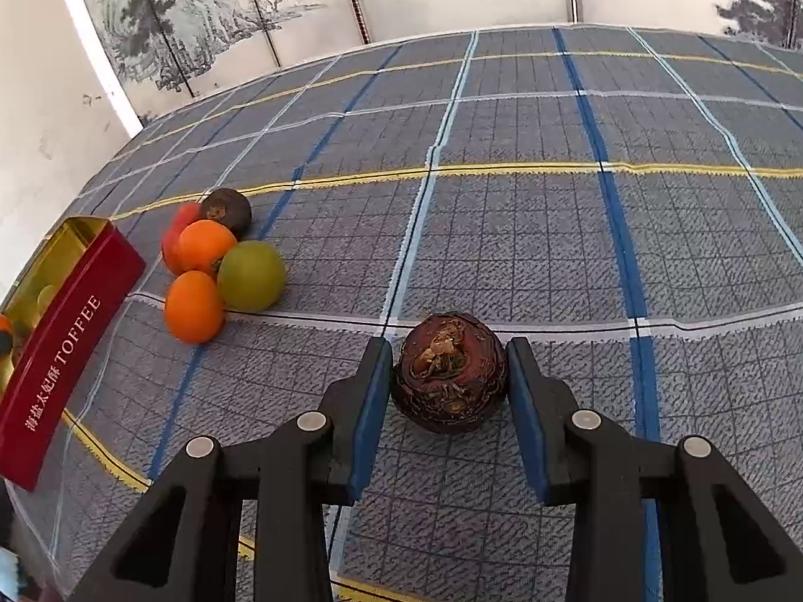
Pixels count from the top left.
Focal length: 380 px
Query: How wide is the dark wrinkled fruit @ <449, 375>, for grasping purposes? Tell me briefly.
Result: The dark wrinkled fruit @ <449, 375> has a width of 3.5cm.
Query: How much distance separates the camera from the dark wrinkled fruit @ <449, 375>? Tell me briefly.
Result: The dark wrinkled fruit @ <449, 375> sits 10.4cm from the camera.
